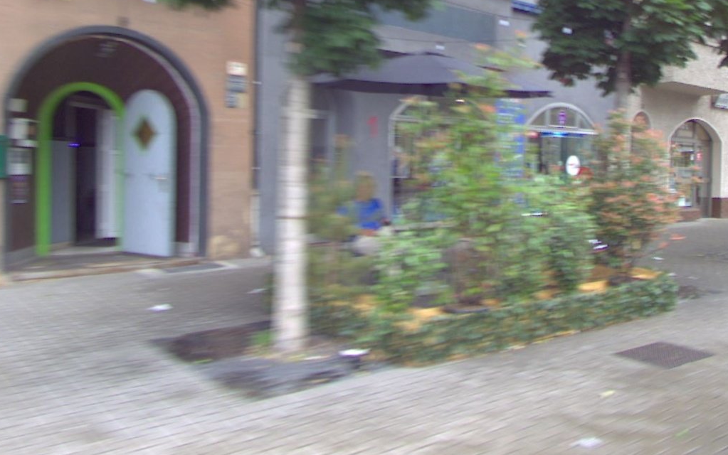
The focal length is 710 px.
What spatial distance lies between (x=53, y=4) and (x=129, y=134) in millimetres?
1940

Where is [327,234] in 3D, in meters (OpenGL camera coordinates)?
(-0.31, -0.05, -6.13)

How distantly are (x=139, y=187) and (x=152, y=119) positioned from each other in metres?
0.89

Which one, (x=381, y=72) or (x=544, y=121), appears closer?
(x=381, y=72)

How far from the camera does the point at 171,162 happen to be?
947 cm

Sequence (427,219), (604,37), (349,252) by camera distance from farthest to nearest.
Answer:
(604,37), (349,252), (427,219)

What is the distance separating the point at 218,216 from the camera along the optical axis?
9406mm

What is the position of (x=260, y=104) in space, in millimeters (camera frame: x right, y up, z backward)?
(-1401, 1622, -9653)

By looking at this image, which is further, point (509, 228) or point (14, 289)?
point (14, 289)

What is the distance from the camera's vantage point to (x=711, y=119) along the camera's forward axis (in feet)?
58.3

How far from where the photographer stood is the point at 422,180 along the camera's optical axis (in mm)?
5565

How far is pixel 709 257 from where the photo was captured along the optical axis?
10440 mm

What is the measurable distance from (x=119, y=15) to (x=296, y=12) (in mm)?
4124

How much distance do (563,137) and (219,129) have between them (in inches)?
371

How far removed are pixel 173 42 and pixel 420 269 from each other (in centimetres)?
506

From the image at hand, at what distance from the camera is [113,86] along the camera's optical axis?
940 centimetres

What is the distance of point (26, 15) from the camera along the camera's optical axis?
25.6 feet

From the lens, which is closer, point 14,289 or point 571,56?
point 14,289

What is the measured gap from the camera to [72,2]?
317 inches

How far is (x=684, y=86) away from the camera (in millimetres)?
16525

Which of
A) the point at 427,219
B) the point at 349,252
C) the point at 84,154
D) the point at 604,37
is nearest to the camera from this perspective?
the point at 427,219

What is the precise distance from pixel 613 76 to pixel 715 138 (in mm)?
11645

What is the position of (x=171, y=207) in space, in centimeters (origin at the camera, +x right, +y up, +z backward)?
(-243, 25, -905)
